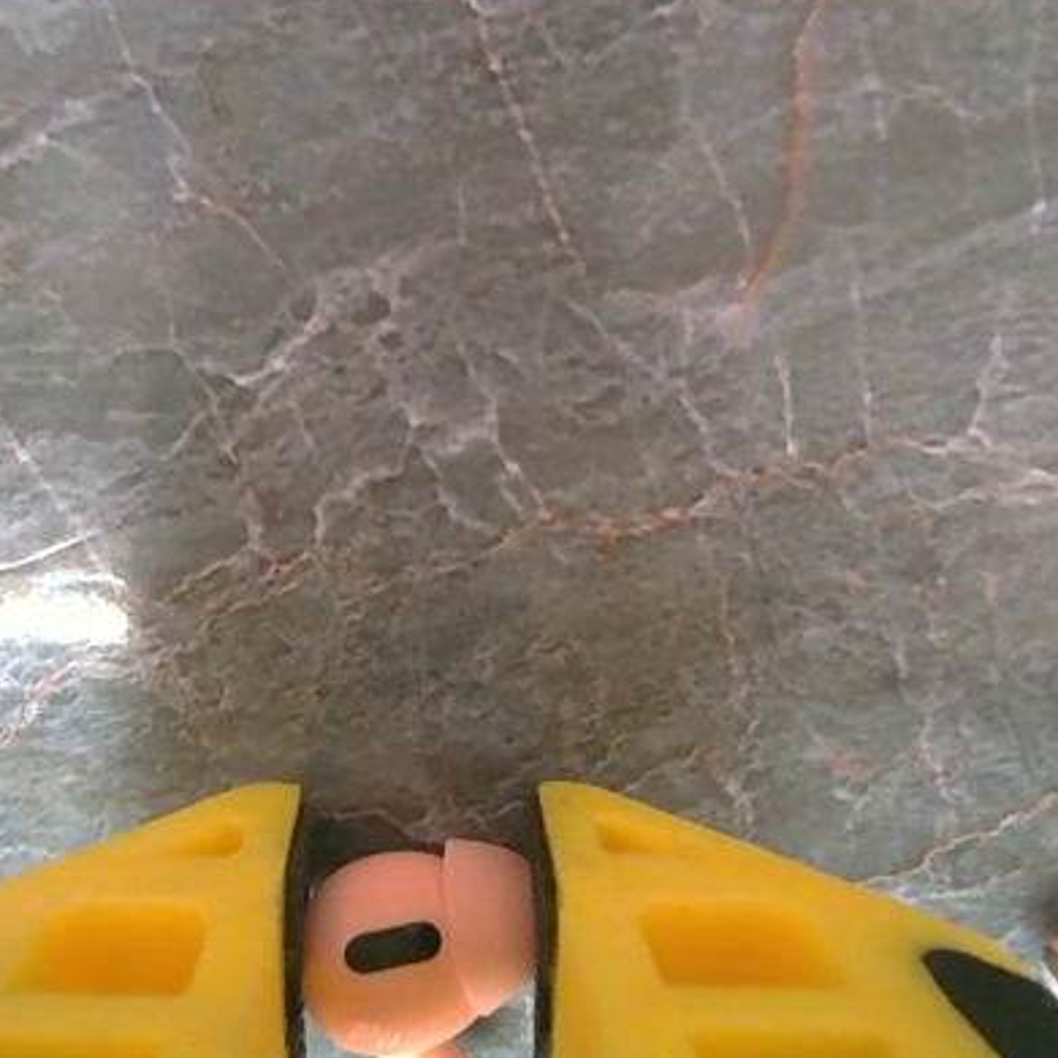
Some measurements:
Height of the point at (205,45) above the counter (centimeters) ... 0
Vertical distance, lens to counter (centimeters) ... 8
